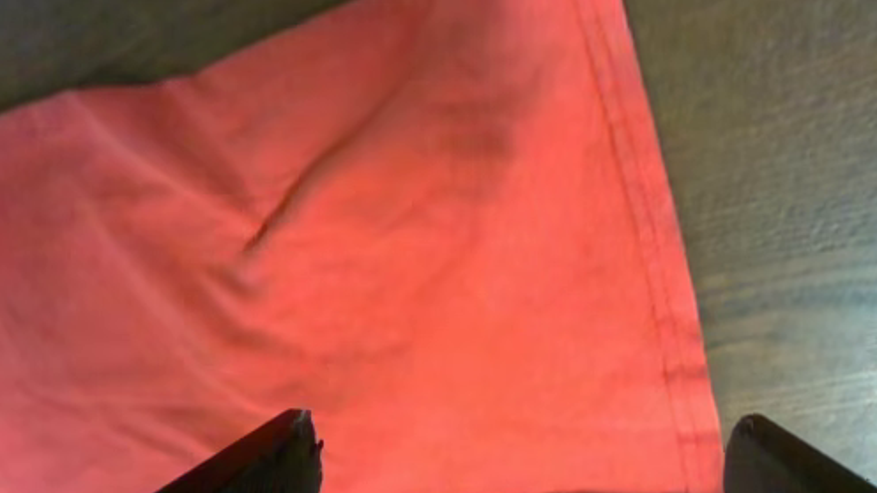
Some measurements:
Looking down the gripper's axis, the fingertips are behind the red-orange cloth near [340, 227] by 13.1 cm.
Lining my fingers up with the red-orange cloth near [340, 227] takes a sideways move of 7.1 cm left.
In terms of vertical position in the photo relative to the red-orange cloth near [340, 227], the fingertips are further down.
